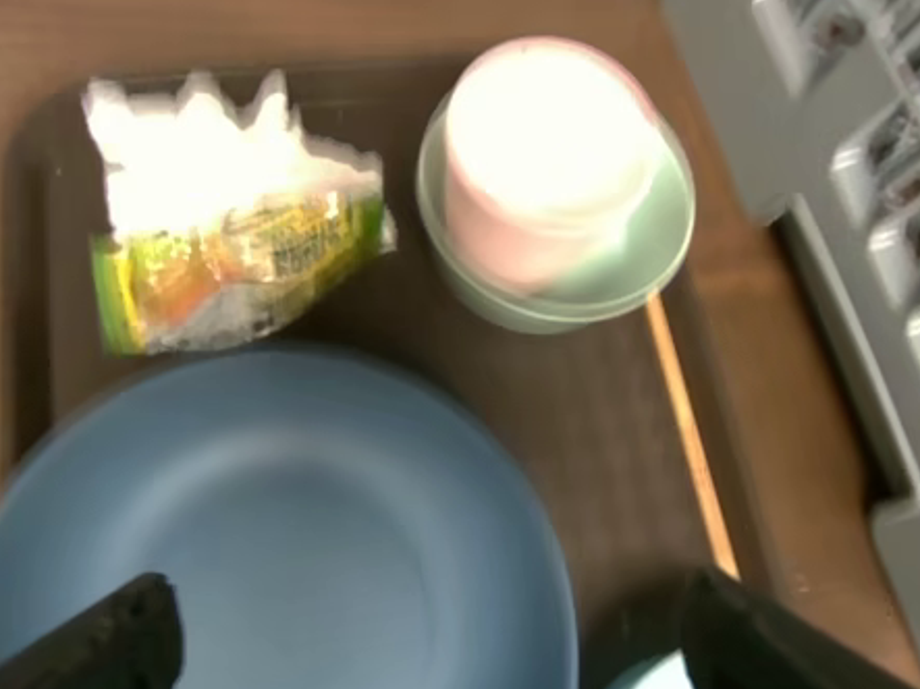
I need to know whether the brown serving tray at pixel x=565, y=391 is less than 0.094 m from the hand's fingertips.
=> nope
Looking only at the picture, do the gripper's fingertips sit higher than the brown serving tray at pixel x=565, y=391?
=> nope
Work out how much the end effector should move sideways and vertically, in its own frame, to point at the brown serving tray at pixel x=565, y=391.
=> right 0.065 m, down 0.072 m
